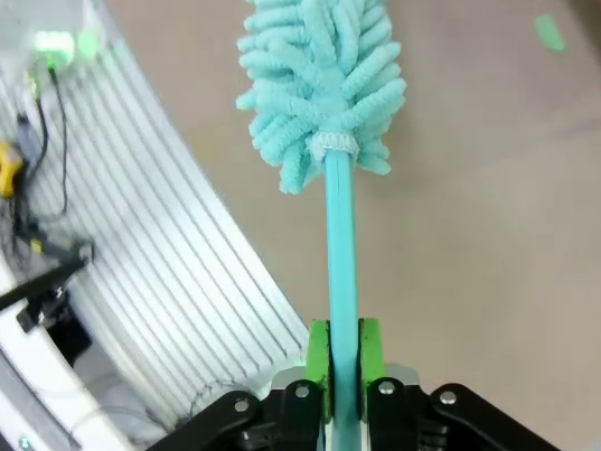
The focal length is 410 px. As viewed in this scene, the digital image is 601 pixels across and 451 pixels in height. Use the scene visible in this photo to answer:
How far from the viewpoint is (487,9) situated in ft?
1.031

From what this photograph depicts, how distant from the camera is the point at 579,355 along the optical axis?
0.375 m

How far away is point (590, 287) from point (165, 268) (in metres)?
0.610

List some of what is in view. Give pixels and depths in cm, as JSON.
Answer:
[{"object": "duster", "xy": [319, 54], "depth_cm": 13.2}]

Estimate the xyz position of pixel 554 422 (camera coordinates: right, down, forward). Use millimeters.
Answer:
(325, 256, 404)

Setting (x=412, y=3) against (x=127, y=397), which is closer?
(x=412, y=3)

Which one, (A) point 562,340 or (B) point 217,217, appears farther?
(B) point 217,217

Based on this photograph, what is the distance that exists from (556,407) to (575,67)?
1.311 ft

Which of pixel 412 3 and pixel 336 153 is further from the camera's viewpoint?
pixel 412 3

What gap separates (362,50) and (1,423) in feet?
4.173

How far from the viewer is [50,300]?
2.094 ft

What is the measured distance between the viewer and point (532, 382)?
398mm

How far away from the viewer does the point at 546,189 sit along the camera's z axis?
1.130 feet

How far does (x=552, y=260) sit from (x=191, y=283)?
520 mm

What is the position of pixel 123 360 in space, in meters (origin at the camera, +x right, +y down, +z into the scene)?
(-0.358, 0.271, 0.730)

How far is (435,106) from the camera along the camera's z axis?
1.161 feet

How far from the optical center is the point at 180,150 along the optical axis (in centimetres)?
58.1

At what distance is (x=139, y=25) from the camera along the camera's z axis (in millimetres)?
404
